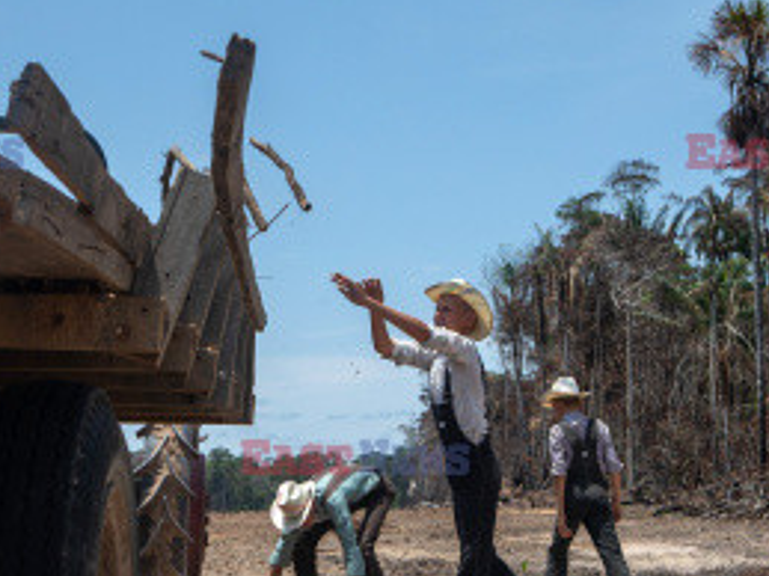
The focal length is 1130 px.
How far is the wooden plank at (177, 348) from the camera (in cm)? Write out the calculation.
Opposite edges: (191, 323), (173, 374)
True size ≈ 15.7 cm
Size in pixels = √((191 - 173)² + (374 - 323)²) = 54 px
Distance = focal length × true size / size in pixels = 1130 × 15.7 / 54 = 328.5 cm
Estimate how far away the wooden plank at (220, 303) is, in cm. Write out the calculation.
Opposite edges: (230, 270), (206, 345)
True size ≈ 28.7 cm
Size in pixels = √((230 - 206)² + (345 - 270)²) = 79 px
Distance = focal length × true size / size in pixels = 1130 × 28.7 / 79 = 410.5 cm
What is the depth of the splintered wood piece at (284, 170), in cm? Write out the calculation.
Opposite edges: (253, 136), (311, 211)
True size ≈ 35.3 cm
Size in pixels = √((311 - 253)² + (211 - 136)²) = 95 px
Distance = focal length × true size / size in pixels = 1130 × 35.3 / 95 = 419.9 cm
